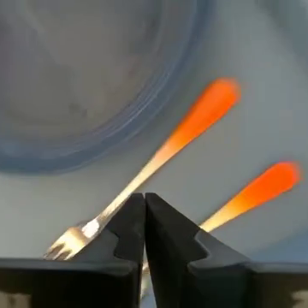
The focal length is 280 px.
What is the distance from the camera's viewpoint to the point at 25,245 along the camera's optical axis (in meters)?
0.21

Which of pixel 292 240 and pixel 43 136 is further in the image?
pixel 43 136

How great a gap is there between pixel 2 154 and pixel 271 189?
185 millimetres

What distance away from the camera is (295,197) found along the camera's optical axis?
17.4 cm

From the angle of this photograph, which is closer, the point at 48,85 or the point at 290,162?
the point at 290,162

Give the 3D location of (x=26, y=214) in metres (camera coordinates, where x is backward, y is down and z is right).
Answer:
(-0.206, 0.048, -0.101)

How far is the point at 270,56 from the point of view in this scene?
17.7 centimetres

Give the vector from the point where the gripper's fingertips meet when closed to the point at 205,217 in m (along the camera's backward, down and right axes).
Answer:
(-0.073, 0.020, 0.037)

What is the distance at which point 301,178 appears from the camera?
174 mm

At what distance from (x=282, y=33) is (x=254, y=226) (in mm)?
117

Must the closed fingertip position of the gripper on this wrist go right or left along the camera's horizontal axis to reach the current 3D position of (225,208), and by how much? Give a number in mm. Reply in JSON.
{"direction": "right", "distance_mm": 49}

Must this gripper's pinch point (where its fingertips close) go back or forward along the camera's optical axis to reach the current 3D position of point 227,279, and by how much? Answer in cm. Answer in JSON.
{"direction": "back", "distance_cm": 6.7}

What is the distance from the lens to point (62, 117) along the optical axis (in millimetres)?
197

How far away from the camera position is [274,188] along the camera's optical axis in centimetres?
17.6

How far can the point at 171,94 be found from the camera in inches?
7.15

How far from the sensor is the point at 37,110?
200 millimetres

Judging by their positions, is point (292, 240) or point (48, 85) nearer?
point (292, 240)

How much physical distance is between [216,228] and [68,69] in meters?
0.15

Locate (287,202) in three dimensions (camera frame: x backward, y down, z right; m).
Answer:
(-0.175, 0.029, 0.078)

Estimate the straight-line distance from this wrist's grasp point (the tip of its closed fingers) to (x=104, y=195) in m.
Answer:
0.09

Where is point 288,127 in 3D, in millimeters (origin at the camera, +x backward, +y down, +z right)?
(-176, -15, 79)

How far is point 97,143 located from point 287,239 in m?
0.13

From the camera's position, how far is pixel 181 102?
0.18 m

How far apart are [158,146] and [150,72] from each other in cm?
4.9

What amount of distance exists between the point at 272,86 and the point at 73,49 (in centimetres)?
13.5
